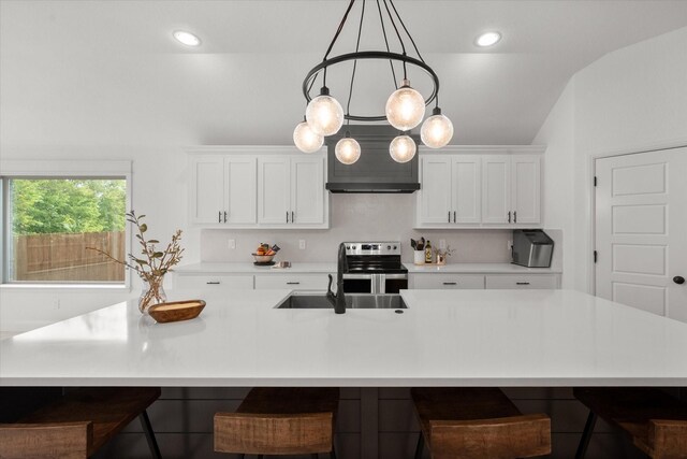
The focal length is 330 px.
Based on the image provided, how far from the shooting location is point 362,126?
3.48m

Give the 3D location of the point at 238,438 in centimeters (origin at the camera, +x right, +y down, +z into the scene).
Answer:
(-30, 61, 95)

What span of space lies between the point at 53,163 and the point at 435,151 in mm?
4491

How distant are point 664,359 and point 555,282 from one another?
2.50m

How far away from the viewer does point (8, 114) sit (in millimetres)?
3549

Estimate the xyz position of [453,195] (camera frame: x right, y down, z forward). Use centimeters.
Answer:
(123, -38, 363)

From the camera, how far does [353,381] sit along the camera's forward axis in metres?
0.98

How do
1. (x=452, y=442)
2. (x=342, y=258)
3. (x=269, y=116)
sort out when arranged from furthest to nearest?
1. (x=269, y=116)
2. (x=342, y=258)
3. (x=452, y=442)

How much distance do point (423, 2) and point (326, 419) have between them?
8.54 feet

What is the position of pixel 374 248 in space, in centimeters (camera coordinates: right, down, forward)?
(36, 23, 388)

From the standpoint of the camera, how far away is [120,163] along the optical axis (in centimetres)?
389

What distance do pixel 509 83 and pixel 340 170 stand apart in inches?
73.9

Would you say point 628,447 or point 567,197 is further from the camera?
point 567,197

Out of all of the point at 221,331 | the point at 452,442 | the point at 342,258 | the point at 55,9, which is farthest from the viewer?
the point at 55,9

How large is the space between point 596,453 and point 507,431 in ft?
3.57

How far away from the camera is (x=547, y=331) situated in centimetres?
137

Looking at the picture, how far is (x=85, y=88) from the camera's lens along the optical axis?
130 inches

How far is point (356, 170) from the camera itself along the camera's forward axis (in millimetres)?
3457

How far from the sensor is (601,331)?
1.37 meters

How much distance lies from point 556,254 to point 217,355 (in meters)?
3.47

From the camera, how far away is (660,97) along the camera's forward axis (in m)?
2.66

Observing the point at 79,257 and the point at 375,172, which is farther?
the point at 79,257

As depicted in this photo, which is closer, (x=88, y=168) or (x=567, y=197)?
(x=567, y=197)
